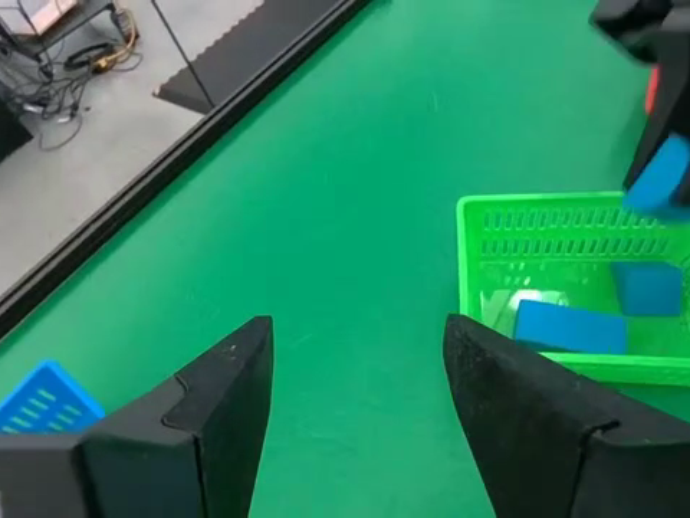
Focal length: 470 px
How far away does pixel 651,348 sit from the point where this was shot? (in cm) 28.9cm
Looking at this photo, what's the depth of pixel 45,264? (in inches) 15.4in
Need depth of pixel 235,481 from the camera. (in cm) 7.3cm
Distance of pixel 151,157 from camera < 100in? Yes
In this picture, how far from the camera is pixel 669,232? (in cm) 30.3cm
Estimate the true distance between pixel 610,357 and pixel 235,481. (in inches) 9.0in
